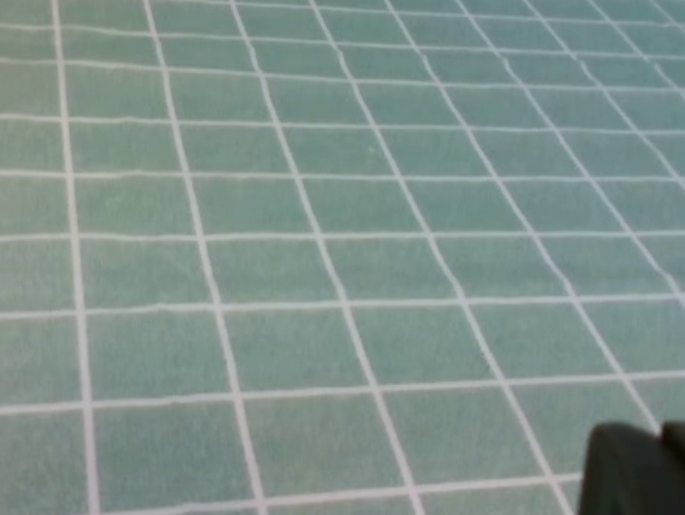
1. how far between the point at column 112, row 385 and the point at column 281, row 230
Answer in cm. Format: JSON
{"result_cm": 9.3}
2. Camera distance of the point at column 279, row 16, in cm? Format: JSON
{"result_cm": 44.6}
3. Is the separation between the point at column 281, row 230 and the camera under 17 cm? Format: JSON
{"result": false}
